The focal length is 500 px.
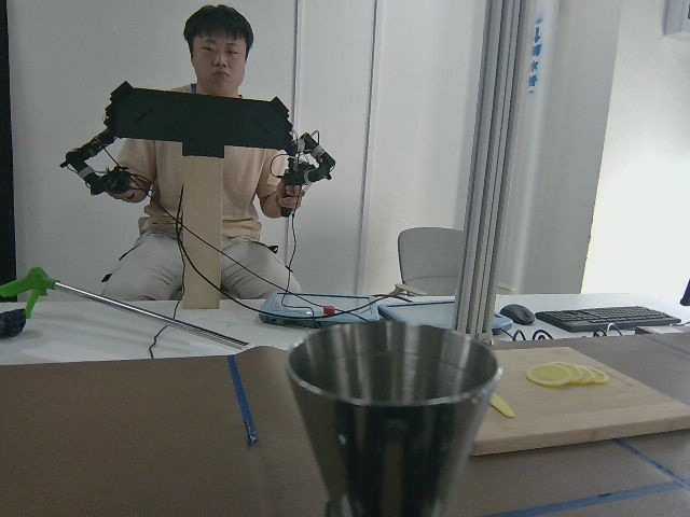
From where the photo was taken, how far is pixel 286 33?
2.522 metres

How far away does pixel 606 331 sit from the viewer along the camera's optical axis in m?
1.368

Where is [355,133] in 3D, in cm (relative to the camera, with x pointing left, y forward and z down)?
(-5.3, 273.8, -70.1)

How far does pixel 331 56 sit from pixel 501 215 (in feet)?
6.862

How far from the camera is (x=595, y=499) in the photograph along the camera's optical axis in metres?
0.453

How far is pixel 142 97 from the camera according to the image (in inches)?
46.44

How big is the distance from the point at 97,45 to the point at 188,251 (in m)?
1.526

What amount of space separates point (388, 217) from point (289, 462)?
8.161ft

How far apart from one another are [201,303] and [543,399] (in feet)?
3.021

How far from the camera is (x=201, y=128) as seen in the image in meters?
1.228

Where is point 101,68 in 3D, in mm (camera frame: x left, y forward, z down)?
(1102, 2261, -874)

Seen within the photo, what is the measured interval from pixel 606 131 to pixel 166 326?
2264 mm

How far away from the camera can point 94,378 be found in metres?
0.623

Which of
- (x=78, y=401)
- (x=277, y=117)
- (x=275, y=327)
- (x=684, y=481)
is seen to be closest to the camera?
(x=684, y=481)

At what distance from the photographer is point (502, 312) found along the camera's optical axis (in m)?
1.429

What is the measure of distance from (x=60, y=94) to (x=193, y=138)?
1406 millimetres

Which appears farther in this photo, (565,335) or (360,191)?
(360,191)

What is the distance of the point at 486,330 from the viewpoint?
2.746 ft

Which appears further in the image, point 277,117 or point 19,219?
point 19,219

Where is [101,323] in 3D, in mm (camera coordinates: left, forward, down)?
(553, 1138, 142)

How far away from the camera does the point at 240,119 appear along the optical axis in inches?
49.27

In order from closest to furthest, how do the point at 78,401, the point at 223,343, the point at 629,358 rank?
the point at 78,401, the point at 629,358, the point at 223,343

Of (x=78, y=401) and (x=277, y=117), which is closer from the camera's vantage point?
(x=78, y=401)
